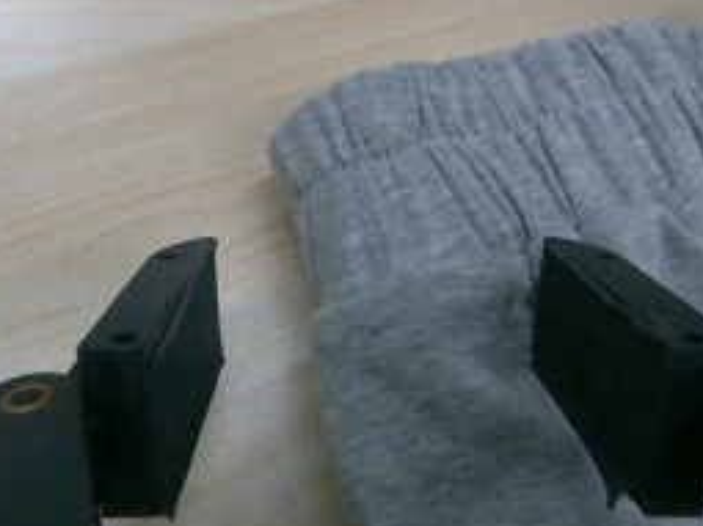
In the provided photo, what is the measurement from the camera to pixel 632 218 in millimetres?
115

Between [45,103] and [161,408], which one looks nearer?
[161,408]

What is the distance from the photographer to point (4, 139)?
0.424ft

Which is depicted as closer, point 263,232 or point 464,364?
point 464,364

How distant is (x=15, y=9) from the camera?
5.61 inches

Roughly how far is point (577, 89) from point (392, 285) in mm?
72

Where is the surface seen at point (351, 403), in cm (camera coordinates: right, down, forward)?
(0.0, 2.1, 9.1)

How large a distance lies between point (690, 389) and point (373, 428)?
4.2 cm

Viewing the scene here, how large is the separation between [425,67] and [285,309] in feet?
0.193

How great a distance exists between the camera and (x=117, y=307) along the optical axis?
76mm

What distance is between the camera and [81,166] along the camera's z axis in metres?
0.131

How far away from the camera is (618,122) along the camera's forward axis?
13.2 centimetres

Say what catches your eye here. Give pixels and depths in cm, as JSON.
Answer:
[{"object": "elastic waistband", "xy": [585, 83], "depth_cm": 13.6}]

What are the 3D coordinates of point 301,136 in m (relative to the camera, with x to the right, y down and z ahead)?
(-0.010, -0.024, 0.114)

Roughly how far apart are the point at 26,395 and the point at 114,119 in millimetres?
89

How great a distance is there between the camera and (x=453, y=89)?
121 millimetres

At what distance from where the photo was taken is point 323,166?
11.0 cm

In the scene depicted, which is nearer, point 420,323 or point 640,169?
point 420,323
